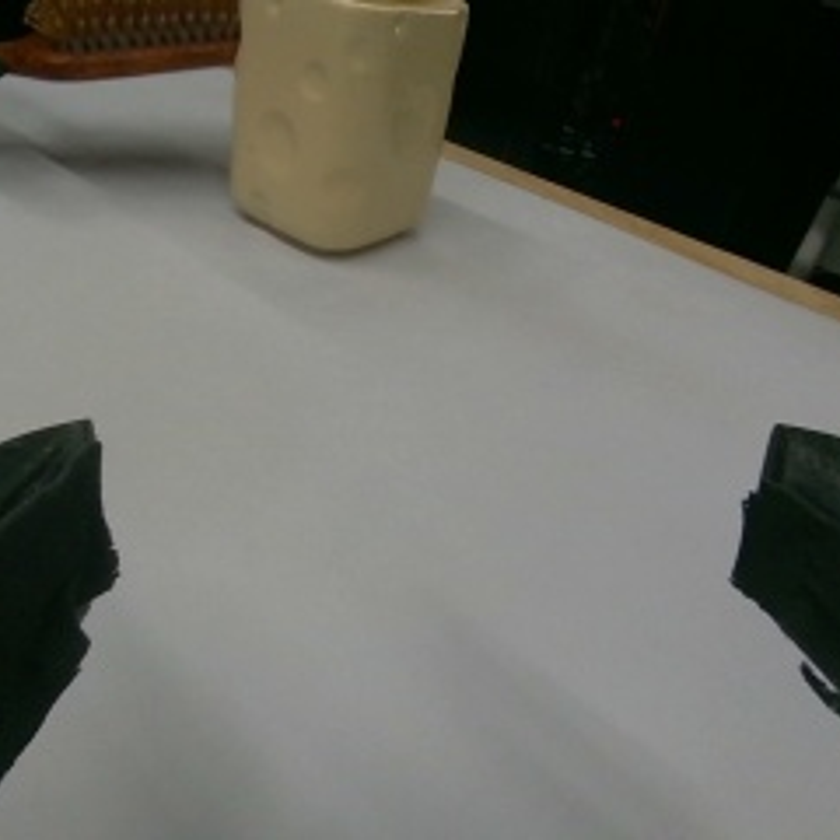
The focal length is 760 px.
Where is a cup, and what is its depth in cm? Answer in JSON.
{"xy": [348, 113], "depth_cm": 32.0}
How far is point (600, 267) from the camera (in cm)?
40.2
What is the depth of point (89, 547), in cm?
8.7
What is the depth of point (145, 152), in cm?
44.8
